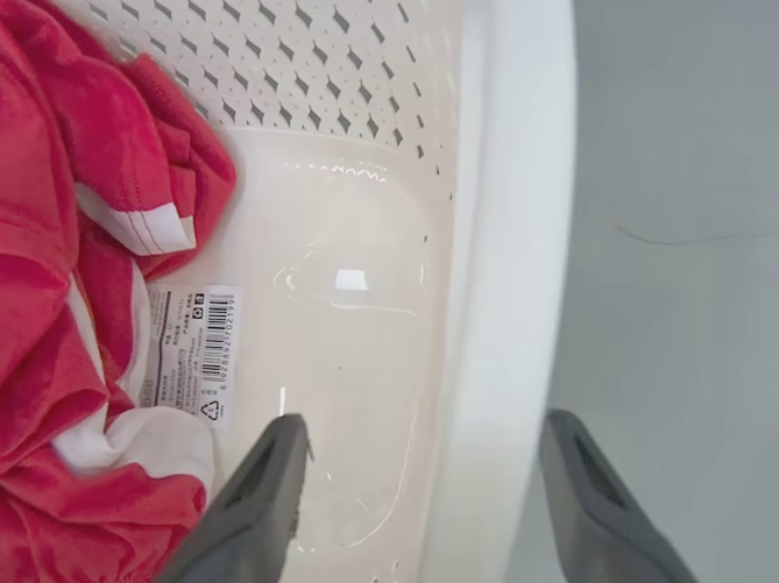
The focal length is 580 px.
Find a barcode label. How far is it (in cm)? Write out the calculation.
Location: (197, 350)
Opposite edges: (187, 411), (201, 286)
Size in pixels = √((201 - 187)² + (411 - 286)²) = 126 px
True size ≈ 4.7 cm
Depth = focal length × true size / size in pixels = 580 × 4.7 / 126 = 21.6 cm
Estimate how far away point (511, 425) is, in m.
0.077
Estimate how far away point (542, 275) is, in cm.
7.7
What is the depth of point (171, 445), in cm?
19.8
